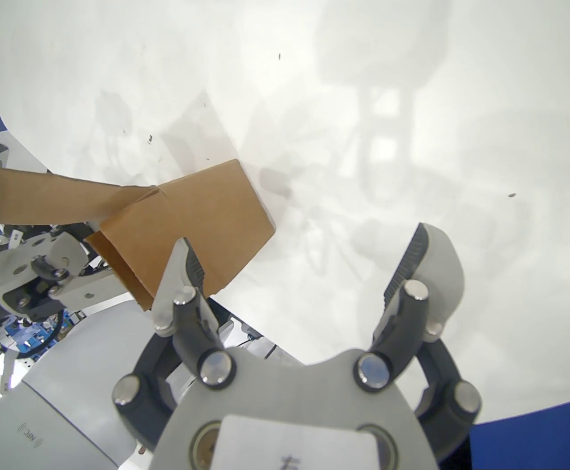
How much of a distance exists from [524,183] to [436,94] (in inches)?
2.85

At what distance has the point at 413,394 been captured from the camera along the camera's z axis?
0.25m

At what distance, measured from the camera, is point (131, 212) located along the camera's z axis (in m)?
0.11

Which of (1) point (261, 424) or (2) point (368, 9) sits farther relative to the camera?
(2) point (368, 9)

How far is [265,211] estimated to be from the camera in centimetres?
20.1

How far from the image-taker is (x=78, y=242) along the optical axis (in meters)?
0.19

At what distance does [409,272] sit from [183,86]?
0.21 m

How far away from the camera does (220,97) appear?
0.532ft

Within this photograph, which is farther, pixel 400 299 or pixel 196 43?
pixel 196 43

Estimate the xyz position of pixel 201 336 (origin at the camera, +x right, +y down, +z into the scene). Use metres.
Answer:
(-0.029, 0.037, 0.067)

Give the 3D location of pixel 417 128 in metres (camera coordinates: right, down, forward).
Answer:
(0.074, -0.056, 0.125)

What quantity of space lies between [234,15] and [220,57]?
2.7cm

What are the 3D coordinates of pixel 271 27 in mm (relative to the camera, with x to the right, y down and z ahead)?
(-14, -122, 127)

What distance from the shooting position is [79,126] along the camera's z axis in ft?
0.84

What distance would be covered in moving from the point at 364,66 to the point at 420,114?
42 mm

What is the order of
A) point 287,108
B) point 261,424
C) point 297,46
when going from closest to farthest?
point 261,424 < point 297,46 < point 287,108

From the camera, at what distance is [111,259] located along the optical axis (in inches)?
5.44

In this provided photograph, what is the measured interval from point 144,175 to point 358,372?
0.961ft

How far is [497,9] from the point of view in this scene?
8.7cm

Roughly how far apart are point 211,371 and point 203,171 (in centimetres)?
13.5

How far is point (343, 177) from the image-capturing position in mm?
157

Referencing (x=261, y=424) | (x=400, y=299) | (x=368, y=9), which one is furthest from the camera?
(x=368, y=9)

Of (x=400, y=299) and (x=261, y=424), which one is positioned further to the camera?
(x=400, y=299)
